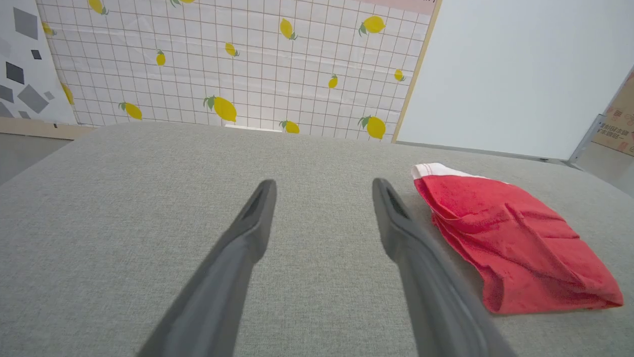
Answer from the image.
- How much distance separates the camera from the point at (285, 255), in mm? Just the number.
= 234
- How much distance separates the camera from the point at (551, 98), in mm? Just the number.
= 1129
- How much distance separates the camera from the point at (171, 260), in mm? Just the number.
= 215
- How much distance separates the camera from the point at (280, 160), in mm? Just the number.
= 369
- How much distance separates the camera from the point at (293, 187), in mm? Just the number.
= 316
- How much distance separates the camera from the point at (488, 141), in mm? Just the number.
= 1229
